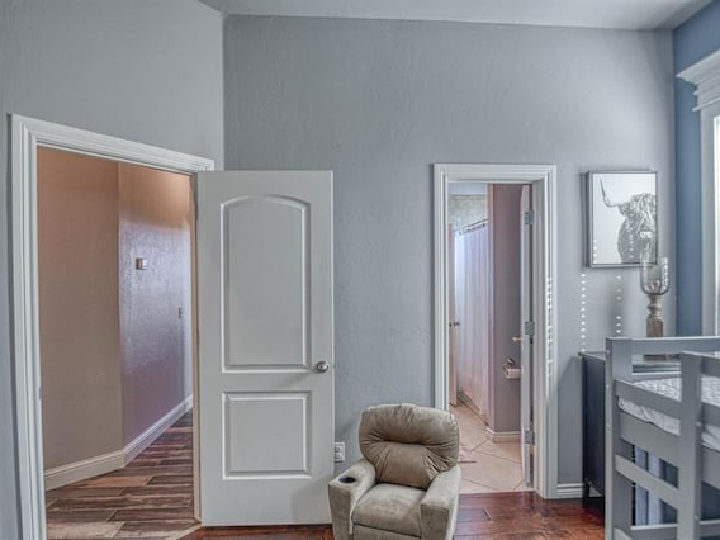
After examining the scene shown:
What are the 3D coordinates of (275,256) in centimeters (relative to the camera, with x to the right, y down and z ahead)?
(-50, -8, 281)

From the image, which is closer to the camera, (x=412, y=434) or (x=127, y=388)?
(x=412, y=434)

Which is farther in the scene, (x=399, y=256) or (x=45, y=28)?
(x=399, y=256)

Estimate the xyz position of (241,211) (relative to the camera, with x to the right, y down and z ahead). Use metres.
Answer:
(-0.70, -0.35, 2.79)

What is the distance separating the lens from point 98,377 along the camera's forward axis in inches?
142

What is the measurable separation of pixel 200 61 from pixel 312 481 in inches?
102

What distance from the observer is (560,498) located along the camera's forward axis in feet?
10.4

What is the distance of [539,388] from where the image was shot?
10.7 ft

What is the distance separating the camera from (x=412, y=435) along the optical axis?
2.66 meters

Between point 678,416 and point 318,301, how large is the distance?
5.89 feet

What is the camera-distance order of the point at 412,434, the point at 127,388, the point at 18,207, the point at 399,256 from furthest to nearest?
1. the point at 127,388
2. the point at 399,256
3. the point at 412,434
4. the point at 18,207

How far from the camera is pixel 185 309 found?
5195 millimetres

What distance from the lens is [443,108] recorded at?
124 inches

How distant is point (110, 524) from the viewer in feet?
9.28

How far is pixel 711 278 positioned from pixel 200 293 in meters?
3.12

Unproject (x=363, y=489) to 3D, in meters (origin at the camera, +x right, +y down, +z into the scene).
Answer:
(0.02, 1.12, 2.43)

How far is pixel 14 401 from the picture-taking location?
6.62 feet

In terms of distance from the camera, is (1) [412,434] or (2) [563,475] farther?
(2) [563,475]

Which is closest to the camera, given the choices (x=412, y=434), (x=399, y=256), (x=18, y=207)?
(x=18, y=207)

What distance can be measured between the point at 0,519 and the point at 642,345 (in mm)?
2936

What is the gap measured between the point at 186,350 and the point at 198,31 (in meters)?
3.48

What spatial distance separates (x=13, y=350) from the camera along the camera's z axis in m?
2.02

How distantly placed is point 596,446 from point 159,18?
3.62m
